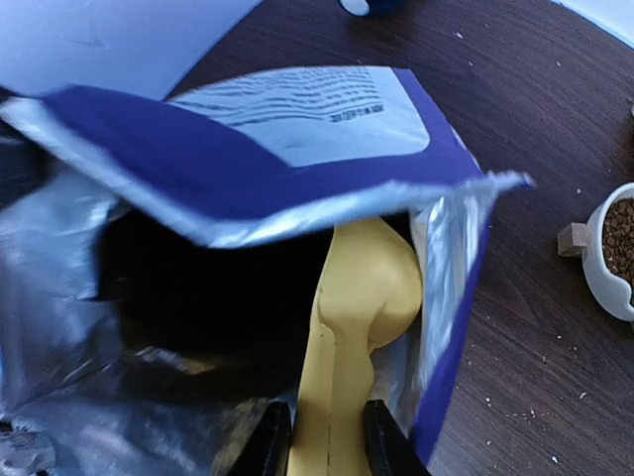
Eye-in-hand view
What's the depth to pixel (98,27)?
37.2 centimeters
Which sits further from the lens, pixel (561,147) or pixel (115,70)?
pixel (115,70)
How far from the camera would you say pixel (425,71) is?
36.6 centimeters
